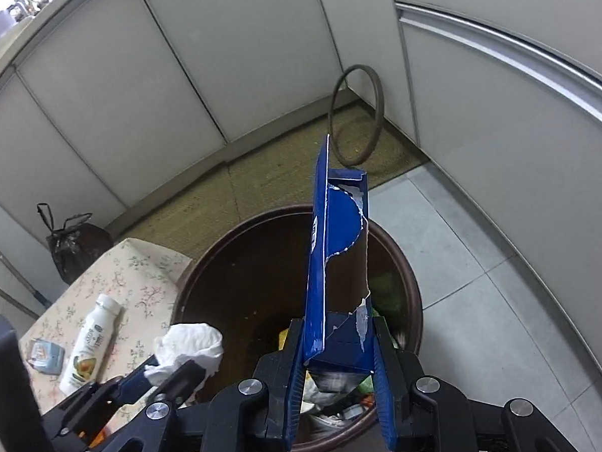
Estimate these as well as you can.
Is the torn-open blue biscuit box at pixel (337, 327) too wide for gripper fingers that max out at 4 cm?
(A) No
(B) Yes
A
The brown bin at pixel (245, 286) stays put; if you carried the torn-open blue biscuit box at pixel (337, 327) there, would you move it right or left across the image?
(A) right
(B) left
B
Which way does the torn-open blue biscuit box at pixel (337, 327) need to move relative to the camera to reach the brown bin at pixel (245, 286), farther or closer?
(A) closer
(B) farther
B
